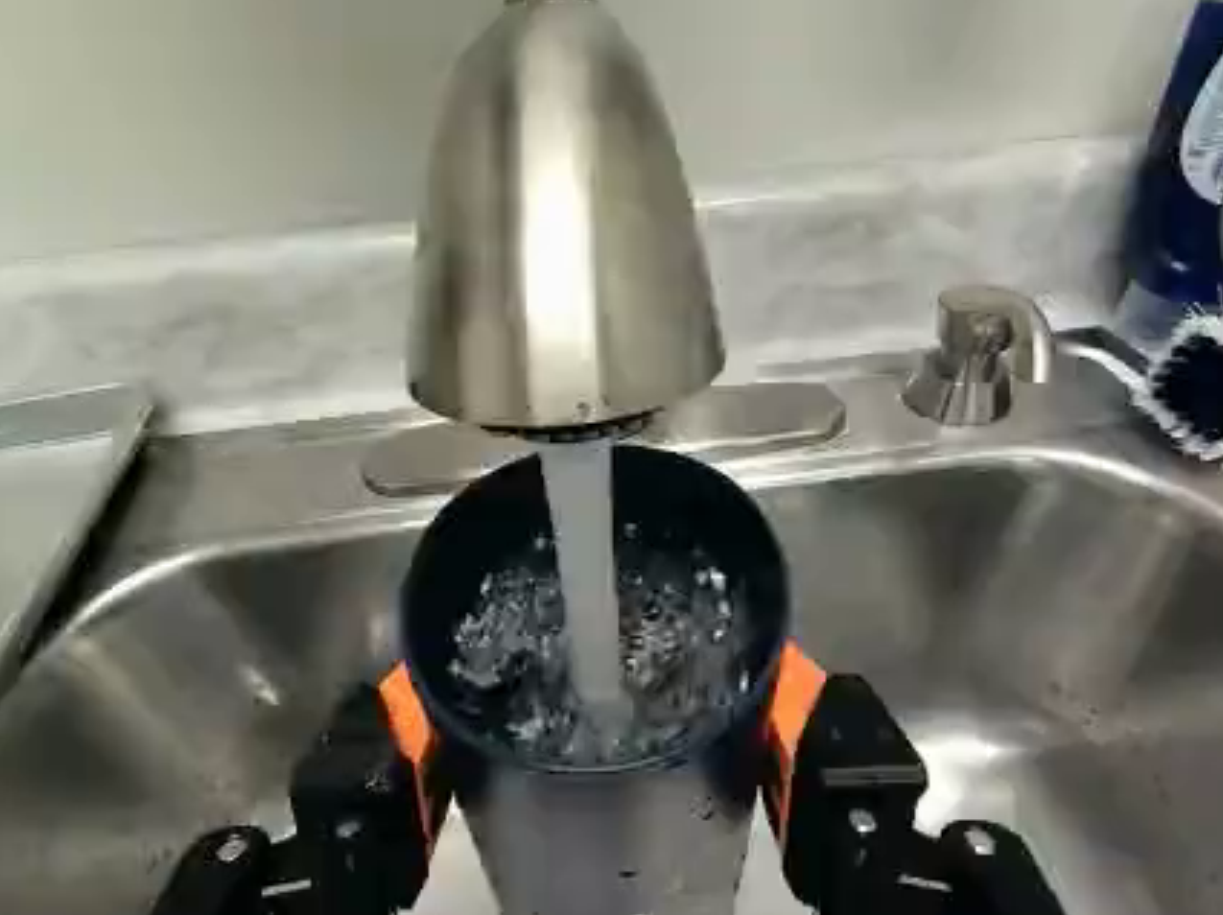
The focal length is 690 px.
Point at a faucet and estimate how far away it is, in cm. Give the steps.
Position in the image: (991, 332)
Edges: (958, 423), (1011, 293)
Apparent span = sqrt((1011 - 958)^2 + (423 - 293)^2) = 140 px
Real span ≈ 7.1 cm
Depth = focal length * real span / apparent span = 690 * 7.1 / 140 = 35.0 cm
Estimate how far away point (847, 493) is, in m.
0.35
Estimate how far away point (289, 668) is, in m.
0.39
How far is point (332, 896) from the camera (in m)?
0.11
